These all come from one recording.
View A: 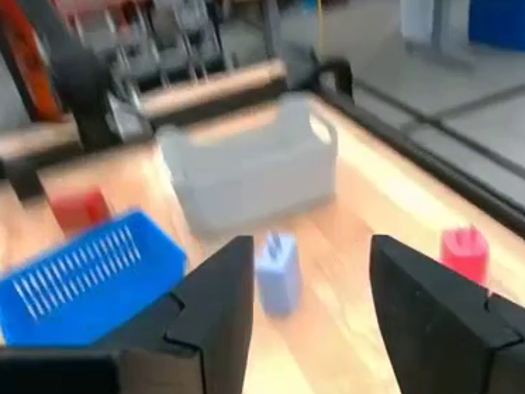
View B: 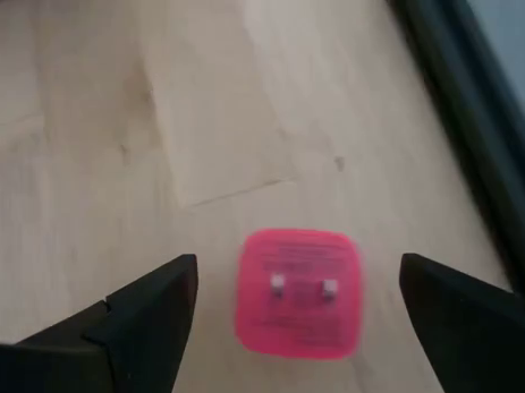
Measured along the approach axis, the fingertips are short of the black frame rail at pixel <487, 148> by 0.035 m.
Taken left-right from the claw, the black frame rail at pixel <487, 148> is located 0.072 m to the right.
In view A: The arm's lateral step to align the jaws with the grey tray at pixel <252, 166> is 0.025 m to the left.
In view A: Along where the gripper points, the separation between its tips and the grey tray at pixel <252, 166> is 0.346 m.
